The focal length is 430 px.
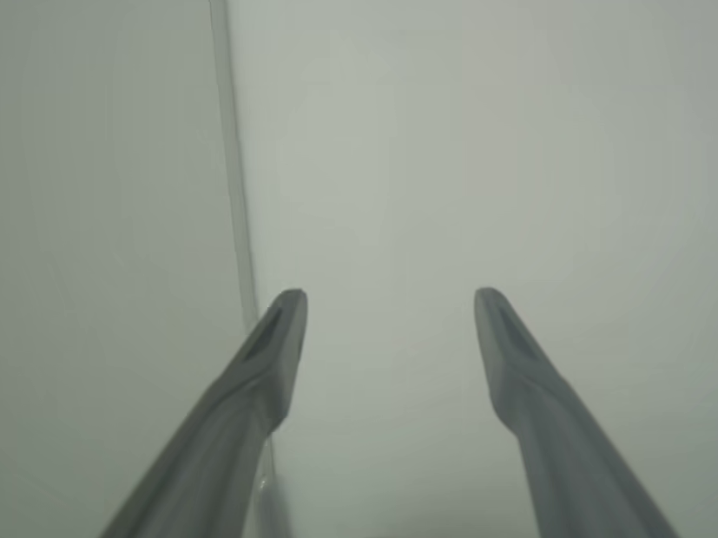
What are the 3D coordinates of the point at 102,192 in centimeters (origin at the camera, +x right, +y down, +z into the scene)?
(-29.7, -9.0, 52.1)

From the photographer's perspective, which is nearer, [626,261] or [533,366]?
[533,366]

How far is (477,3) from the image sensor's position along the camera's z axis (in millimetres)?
515

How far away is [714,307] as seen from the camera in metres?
0.431

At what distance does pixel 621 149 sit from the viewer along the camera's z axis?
46.0 centimetres

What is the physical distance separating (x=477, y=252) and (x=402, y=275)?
114 mm

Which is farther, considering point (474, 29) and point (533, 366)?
point (474, 29)

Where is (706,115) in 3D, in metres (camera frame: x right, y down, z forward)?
(0.375, -0.167, 0.416)

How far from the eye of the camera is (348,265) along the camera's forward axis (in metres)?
0.650

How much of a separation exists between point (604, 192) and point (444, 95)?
0.236m

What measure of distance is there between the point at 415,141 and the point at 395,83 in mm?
84

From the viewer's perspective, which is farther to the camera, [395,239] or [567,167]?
[395,239]

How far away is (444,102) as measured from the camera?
551 mm

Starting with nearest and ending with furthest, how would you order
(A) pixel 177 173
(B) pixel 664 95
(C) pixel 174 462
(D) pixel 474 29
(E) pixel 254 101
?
1. (C) pixel 174 462
2. (B) pixel 664 95
3. (D) pixel 474 29
4. (A) pixel 177 173
5. (E) pixel 254 101

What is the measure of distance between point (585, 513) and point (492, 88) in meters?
0.553

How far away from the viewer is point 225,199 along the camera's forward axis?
67.6cm

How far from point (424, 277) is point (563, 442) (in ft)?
1.761

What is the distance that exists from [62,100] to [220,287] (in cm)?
29.5

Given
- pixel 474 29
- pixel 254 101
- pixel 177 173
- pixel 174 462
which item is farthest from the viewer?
pixel 254 101

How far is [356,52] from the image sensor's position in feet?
1.968

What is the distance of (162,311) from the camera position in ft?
1.884

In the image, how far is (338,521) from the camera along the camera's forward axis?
73.2cm

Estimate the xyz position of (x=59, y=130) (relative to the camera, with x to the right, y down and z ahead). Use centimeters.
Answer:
(-31.8, -14.8, 47.8)
